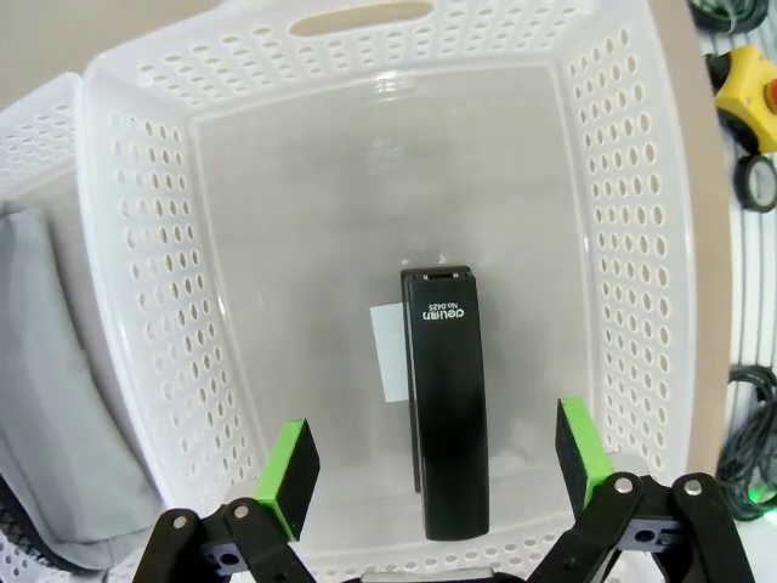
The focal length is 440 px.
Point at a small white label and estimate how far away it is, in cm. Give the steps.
Pixel: (391, 352)
Endpoints: (385, 304), (399, 401)
Size in pixels = √((399 - 385)² + (401 - 304)²) = 98 px
Actual size ≈ 5.0 cm
Depth = focal length · actual size / size in pixels = 440 · 5.0 / 98 = 22.4 cm
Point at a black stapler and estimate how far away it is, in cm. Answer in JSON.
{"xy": [446, 407], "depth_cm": 17.1}
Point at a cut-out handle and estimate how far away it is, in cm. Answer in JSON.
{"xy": [361, 18], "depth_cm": 14.1}
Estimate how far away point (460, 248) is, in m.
0.205
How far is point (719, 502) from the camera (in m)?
0.072
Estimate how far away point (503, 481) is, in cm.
22.8
